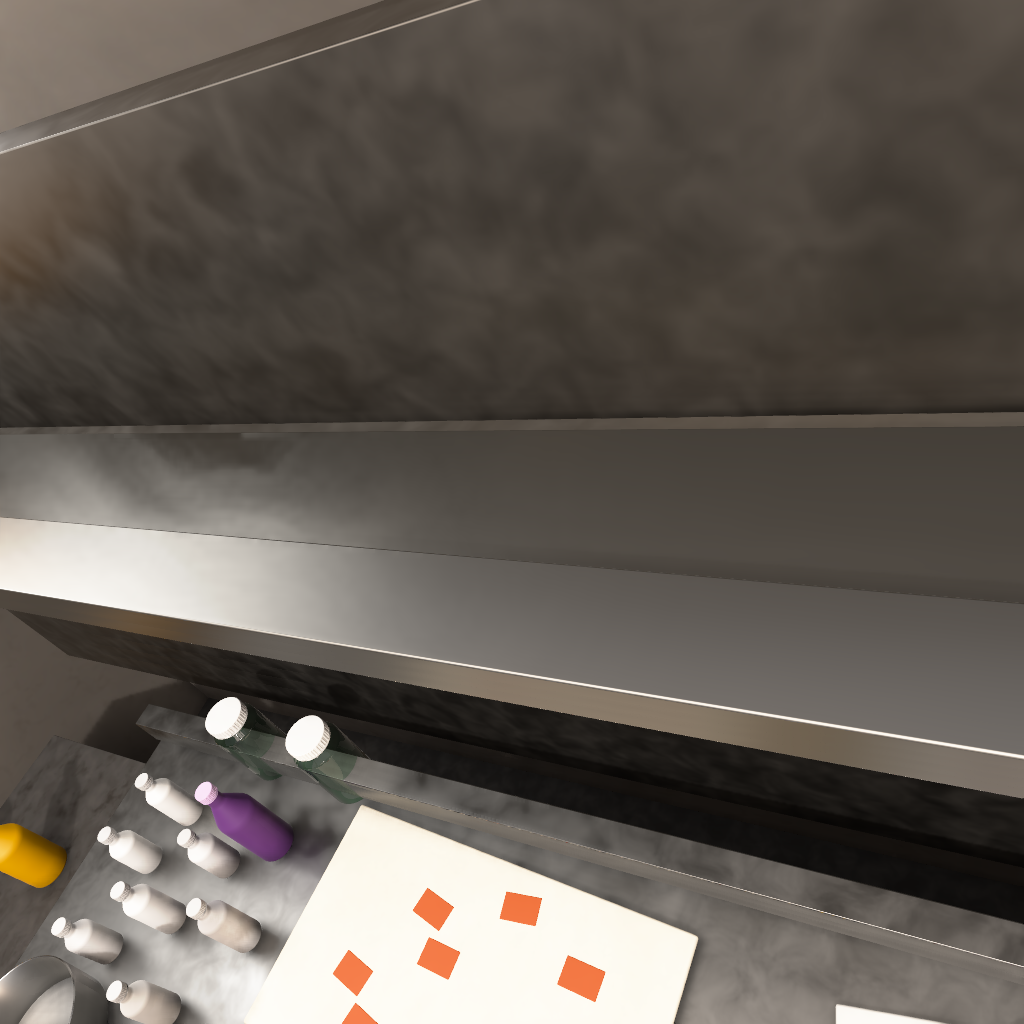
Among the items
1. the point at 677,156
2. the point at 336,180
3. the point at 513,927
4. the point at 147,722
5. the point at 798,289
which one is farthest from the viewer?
the point at 147,722

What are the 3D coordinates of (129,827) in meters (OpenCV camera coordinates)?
(-0.757, 0.624, 1.620)

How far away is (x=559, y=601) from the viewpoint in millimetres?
486

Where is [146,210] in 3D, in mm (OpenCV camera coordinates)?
(-331, -273, 741)

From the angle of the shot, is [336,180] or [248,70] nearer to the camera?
[248,70]

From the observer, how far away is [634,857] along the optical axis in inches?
45.00

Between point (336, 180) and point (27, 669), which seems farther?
point (27, 669)

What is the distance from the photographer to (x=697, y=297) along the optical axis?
598 mm

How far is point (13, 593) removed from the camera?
724 millimetres

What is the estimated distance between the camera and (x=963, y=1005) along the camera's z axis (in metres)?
0.969

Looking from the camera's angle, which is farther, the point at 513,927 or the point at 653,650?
the point at 513,927

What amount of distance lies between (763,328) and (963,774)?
0.342 metres

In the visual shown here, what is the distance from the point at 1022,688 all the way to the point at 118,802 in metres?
2.236

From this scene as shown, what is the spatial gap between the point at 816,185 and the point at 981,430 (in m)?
0.186

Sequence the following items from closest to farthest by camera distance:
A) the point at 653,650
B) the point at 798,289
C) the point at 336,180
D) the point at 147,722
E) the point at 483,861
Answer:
1. the point at 653,650
2. the point at 798,289
3. the point at 336,180
4. the point at 483,861
5. the point at 147,722

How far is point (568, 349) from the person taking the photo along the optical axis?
0.684 meters

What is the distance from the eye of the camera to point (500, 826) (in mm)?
1260

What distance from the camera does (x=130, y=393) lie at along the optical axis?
1.008m

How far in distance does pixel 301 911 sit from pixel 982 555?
4.151 ft

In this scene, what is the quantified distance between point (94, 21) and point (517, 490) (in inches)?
29.15

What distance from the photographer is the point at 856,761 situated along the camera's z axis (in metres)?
0.395

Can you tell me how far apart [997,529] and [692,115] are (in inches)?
11.96

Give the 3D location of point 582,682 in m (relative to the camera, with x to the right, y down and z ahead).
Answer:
(0.038, 0.092, 0.443)
